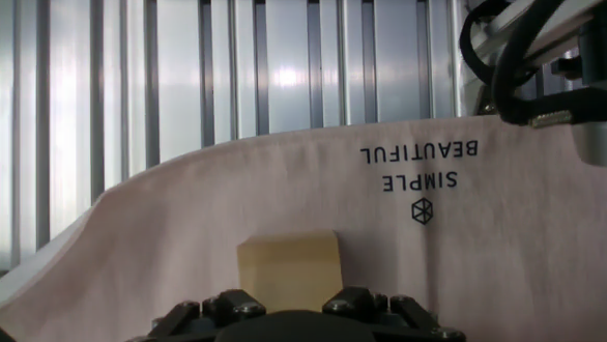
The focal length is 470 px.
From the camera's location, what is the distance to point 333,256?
27.5 cm

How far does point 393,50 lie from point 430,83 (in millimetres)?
36

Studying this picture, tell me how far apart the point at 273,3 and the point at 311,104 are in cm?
7.9

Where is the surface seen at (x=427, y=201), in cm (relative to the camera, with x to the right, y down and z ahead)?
(8.7, 2.1, 32.9)

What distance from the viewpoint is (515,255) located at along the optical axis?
1.087ft

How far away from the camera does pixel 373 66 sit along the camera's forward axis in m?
0.340

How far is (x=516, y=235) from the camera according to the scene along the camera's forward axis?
1.088 feet

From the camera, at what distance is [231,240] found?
33.2 cm

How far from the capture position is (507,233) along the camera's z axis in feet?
1.088

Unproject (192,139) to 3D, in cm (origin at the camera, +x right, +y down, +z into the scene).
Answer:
(-8.1, -2.3, 33.9)

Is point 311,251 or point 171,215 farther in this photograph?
point 171,215

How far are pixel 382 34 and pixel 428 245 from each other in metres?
0.155

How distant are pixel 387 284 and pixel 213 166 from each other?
0.485 ft

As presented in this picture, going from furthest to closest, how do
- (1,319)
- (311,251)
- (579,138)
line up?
(1,319)
(311,251)
(579,138)

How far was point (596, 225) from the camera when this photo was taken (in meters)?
0.331

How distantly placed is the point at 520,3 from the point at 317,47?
138mm

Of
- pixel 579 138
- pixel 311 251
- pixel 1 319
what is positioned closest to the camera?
pixel 579 138

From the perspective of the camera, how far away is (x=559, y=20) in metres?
0.215

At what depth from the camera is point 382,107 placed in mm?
338

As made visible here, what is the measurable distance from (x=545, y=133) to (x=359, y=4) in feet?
0.526

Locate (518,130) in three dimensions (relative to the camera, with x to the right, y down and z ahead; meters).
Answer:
(0.151, -0.029, 0.329)

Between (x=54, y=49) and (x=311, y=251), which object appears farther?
(x=54, y=49)
